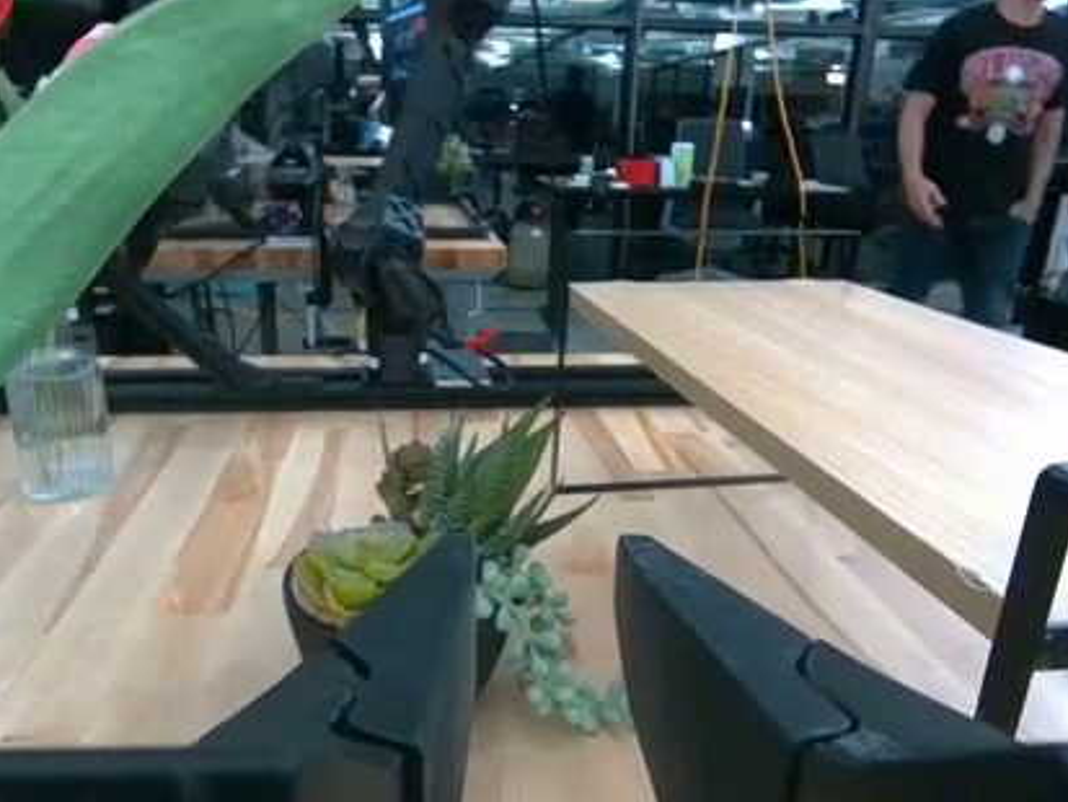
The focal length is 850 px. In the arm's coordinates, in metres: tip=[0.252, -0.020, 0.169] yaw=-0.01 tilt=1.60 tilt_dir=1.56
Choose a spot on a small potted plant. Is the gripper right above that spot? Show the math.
Small potted plant: pixel (456, 482)
Spot straight below the gripper: below the image
Gap right in the image ≈ -0.025 m
Gap up in the image ≈ 0.242 m
Image right, in the arm's axes = (cos(yaw), sin(yaw)) = (cos(-0.01), sin(-0.01)) = (1.000, -0.010)
Image up, in the arm's axes = (-sin(yaw), cos(yaw)) = (0.010, 1.000)
Move = gap right · image right + gap up · image up = -0.025 · (1.000, -0.010) + 0.242 · (0.010, 1.000) = (-0.023, 0.242) m
Target = tip + move = (0.252, -0.020) + (-0.023, 0.242) = (0.229, 0.222) m
Length of the move = √((-0.023)² + 0.242²) = 0.243 m
Lined up (within 0.02 m)? 0.243 ≥ 0.02, so no
